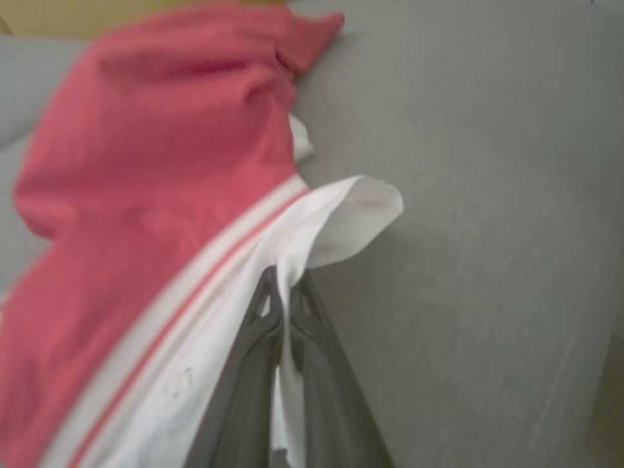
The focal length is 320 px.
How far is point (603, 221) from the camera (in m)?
0.182
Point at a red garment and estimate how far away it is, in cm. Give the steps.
Position in the image: (161, 151)
Edge pixels: (40, 121), (193, 257)
Apparent span = √((193 − 40)² + (257 − 121)²) = 205 px
True span ≈ 9.7 cm
Distance = focal length × true span ÷ apparent span = 320 × 9.7 ÷ 205 = 15.1 cm
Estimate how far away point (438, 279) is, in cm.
14.6
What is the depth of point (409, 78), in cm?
24.5
